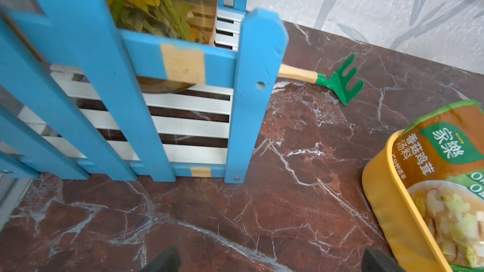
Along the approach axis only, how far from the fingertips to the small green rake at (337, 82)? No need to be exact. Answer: Approximately 29 centimeters
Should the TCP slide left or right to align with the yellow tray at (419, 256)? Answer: Right
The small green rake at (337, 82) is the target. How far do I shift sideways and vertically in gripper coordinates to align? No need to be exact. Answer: Right by 12 centimeters, up by 3 centimeters
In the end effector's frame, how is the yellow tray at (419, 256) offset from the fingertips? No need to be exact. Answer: Right by 14 centimeters, down by 8 centimeters, forward by 6 centimeters
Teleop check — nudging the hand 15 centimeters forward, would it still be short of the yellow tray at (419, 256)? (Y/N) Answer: N
